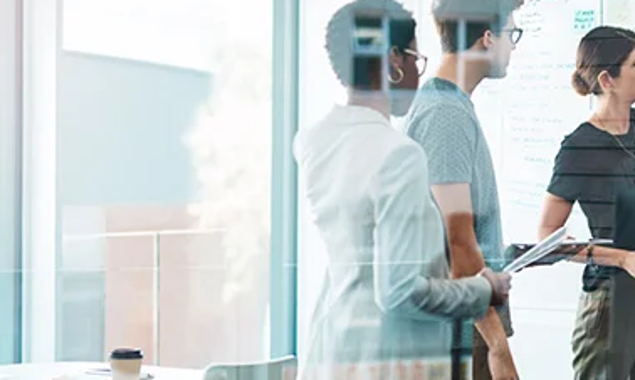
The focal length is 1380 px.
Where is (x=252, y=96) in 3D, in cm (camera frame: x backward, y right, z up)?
(-354, -16, 24)

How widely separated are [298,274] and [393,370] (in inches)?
16.7

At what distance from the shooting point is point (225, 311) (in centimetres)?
356

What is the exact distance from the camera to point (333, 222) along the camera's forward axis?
3147 millimetres

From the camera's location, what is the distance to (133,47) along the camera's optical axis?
3.44 m

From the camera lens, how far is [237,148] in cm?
354

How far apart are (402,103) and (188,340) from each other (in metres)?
0.82

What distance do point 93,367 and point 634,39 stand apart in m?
1.52

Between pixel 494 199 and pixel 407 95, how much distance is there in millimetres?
421

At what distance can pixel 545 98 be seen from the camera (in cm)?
338

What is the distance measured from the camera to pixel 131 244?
3.49 m

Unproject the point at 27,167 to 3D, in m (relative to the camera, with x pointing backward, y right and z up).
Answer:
(-3.39, -0.69, 0.05)

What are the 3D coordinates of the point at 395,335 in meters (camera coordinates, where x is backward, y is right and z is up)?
(-3.12, 0.18, -0.33)

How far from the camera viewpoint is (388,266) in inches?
119

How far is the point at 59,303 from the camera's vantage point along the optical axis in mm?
3418

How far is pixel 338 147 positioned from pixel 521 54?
556 millimetres

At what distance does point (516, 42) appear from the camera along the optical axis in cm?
341

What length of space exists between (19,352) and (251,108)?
81 centimetres
